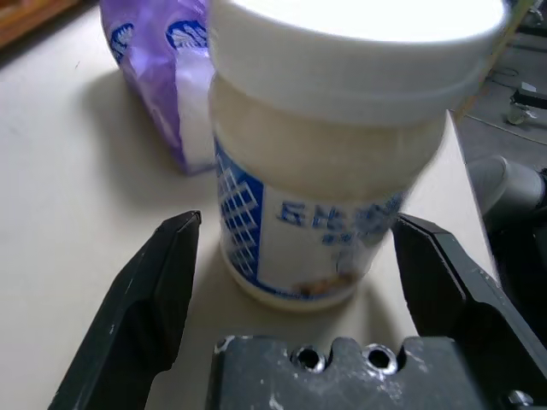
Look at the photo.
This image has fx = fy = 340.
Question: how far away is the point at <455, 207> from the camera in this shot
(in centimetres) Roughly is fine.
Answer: The depth of the point at <455, 207> is 16 cm.

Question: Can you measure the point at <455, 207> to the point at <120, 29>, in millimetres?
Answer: The distance of the point at <455, 207> from the point at <120, 29> is about 176 mm.

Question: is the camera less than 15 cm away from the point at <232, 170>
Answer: yep

